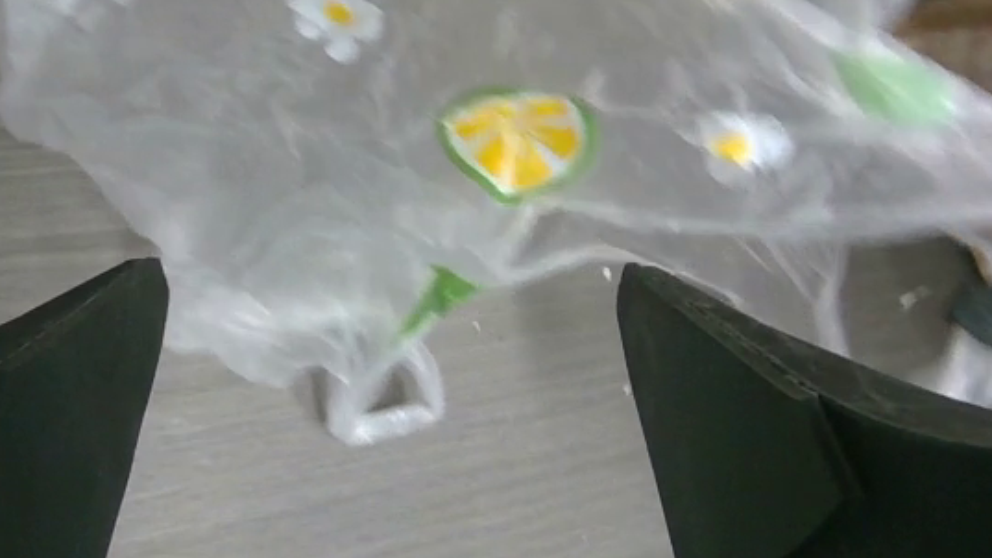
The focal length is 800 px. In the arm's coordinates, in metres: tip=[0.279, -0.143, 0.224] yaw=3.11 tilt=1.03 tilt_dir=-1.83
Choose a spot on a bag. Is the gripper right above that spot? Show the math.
Bag: pixel (440, 41)
Spot straight below the gripper: (231, 277)
Error right in the image ≈ 0.052 m
Error up in the image ≈ 0.077 m
Image right, in the arm's axes = (cos(yaw), sin(yaw)) = (cos(3.11), sin(3.11)) = (-1.000, 0.032)
Image up, in the arm's axes = (-sin(yaw), cos(yaw)) = (-0.032, -1.000)
Move = error right × image right + error up × image up = 0.052 × (-1.000, 0.032) + 0.077 × (-0.032, -1.000) = (-0.054, -0.075) m
Goal = tip + move = (0.279, -0.143) + (-0.054, -0.075) = (0.225, -0.218) m
Length of the move = √((-0.054)² + (-0.075)²) = 0.092 m
Lined up (within 0.02 m)? 0.092 ≥ 0.02, so no
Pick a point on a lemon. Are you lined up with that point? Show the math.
Lemon: pixel (516, 133)
Spot straight below the gripper: (231, 277)
Error right in the image ≈ 0.078 m
Error up in the image ≈ 0.047 m
Image right, in the arm's axes = (cos(yaw), sin(yaw)) = (cos(3.11), sin(3.11)) = (-1.000, 0.032)
Image up, in the arm's axes = (-sin(yaw), cos(yaw)) = (-0.032, -1.000)
Move = error right × image right + error up × image up = 0.078 × (-1.000, 0.032) + 0.047 × (-0.032, -1.000) = (-0.080, -0.045) m
Goal = tip + move = (0.279, -0.143) + (-0.080, -0.045) = (0.199, -0.188) m
Length of the move = √((-0.080)² + (-0.045)²) = 0.092 m
Lined up (within 0.02 m)? 0.092 ≥ 0.02, so no
